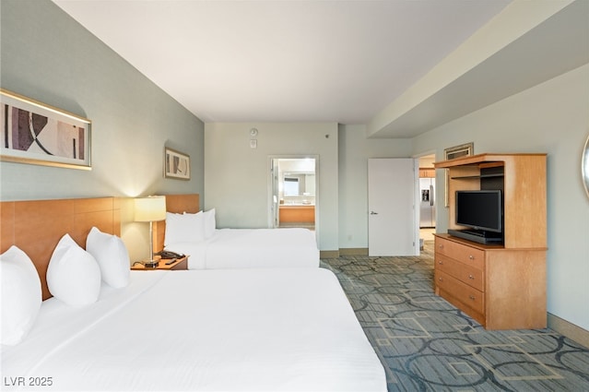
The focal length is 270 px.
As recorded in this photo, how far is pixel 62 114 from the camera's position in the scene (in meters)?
2.05

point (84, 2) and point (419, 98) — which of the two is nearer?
point (84, 2)

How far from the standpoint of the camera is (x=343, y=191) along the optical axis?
6029 mm

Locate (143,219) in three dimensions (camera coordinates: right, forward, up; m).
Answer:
(-1.58, 2.88, -0.24)

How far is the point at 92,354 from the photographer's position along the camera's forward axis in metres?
1.17

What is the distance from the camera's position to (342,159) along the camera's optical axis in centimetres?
599

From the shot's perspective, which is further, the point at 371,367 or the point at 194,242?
the point at 194,242

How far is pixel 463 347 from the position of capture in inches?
95.6

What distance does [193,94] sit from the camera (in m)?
4.00

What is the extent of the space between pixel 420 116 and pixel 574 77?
1.79 metres

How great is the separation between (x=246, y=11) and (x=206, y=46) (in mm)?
694

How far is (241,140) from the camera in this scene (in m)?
5.64

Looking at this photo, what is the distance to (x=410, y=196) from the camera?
584 centimetres

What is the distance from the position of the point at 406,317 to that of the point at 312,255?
122 cm

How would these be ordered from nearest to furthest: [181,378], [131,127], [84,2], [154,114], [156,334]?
1. [181,378]
2. [156,334]
3. [84,2]
4. [131,127]
5. [154,114]

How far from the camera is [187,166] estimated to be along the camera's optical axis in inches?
184

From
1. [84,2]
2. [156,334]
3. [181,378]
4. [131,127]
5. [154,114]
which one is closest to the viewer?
[181,378]

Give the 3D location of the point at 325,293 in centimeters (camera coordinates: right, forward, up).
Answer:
(21, 188, -67)

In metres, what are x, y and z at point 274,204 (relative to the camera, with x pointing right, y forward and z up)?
(-0.43, 5.77, -0.17)

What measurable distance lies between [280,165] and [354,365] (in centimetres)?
855

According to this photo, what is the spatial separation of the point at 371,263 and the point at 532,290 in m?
2.74

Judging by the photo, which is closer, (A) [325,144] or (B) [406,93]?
(B) [406,93]

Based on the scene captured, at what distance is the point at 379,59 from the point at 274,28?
1.23 meters
